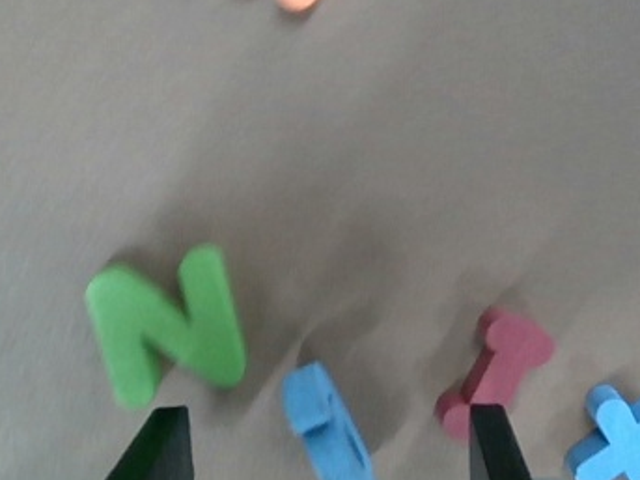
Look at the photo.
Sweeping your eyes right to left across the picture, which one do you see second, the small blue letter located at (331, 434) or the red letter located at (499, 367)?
the small blue letter
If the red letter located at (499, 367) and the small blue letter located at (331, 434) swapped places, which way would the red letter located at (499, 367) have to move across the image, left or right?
left
